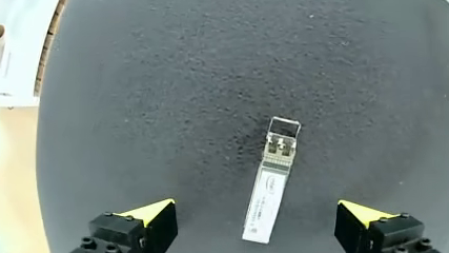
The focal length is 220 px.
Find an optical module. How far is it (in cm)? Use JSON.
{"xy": [271, 182], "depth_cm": 10.3}
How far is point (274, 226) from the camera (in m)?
0.113
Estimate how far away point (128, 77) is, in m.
0.108
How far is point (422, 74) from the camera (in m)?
0.107
